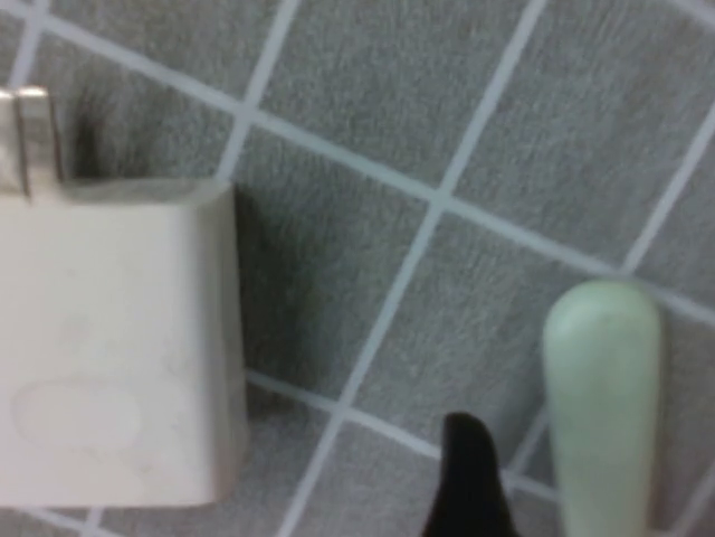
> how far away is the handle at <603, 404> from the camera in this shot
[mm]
The camera sees the handle at <603, 404> at a depth of 135 mm.
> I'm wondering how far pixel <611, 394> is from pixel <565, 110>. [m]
Pixel <611, 394> lies at a distance from pixel <565, 110> of about 0.056 m.
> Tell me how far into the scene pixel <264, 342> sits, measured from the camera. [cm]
Seen from the camera, pixel <264, 342> lies at a depth of 13.7 cm.
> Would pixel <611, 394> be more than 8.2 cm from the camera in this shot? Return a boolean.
true
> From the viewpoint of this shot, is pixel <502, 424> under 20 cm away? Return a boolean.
true
